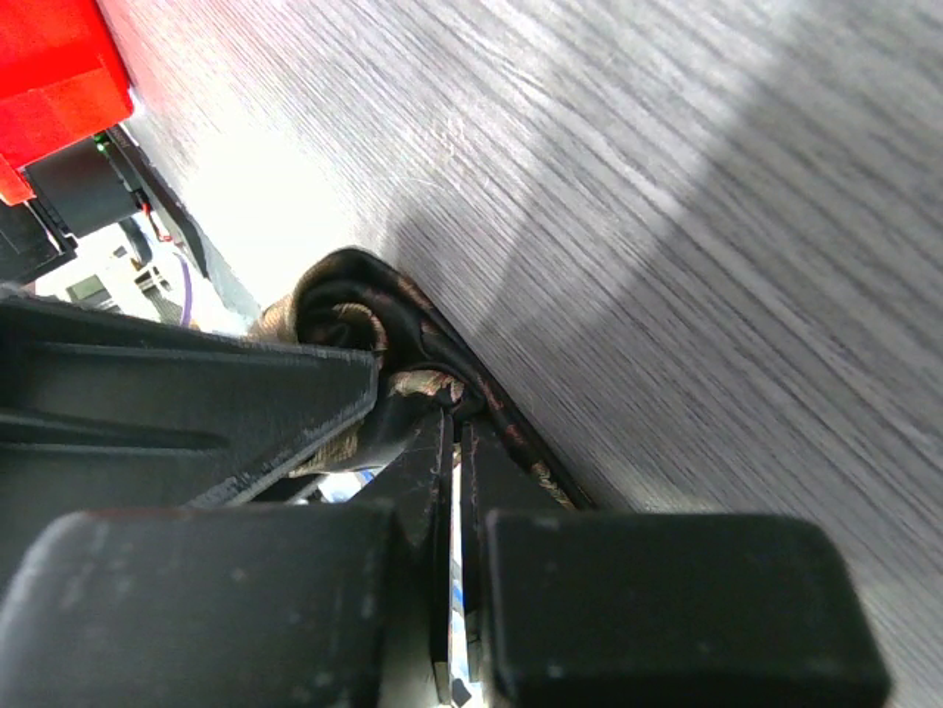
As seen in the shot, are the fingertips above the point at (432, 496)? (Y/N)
Y.
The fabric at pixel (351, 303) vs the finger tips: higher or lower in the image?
The fabric at pixel (351, 303) is higher in the image.
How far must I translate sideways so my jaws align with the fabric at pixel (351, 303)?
Looks like 3 centimetres left.
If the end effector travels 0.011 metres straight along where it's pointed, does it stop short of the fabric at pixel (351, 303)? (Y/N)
Y
